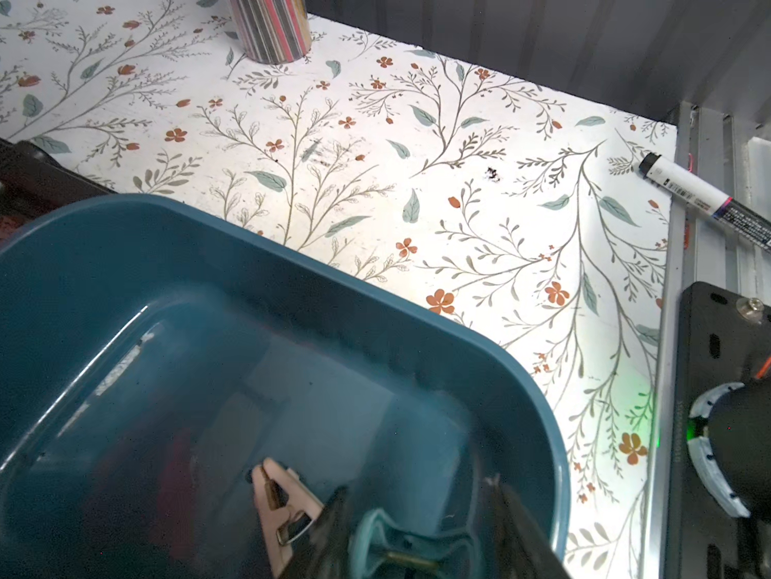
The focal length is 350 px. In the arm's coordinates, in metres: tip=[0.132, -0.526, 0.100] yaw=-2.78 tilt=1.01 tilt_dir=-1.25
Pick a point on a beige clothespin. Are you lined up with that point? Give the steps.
Beige clothespin: at (281, 517)
Going straight down, the gripper lands at: (410, 515)
Gap right in the picture ~ -0.056 m
Gap up in the picture ~ -0.001 m
Picture right, in the arm's axes = (cos(yaw), sin(yaw)) = (cos(-2.78), sin(-2.78)) = (-0.935, -0.354)
Picture up, in the arm's axes = (-sin(yaw), cos(yaw)) = (0.354, -0.935)
Move = gap right * picture right + gap up * picture up = -0.056 * (-0.935, -0.354) + (-0.001) * (0.354, -0.935) = (0.052, 0.021) m
Goal = tip + move = (0.132, -0.526) + (0.052, 0.021) = (0.184, -0.505) m
Length of the move = sqrt(0.052**2 + 0.021**2) = 0.056 m
Lined up (within 0.02 m)? 0.056 >= 0.02, so no
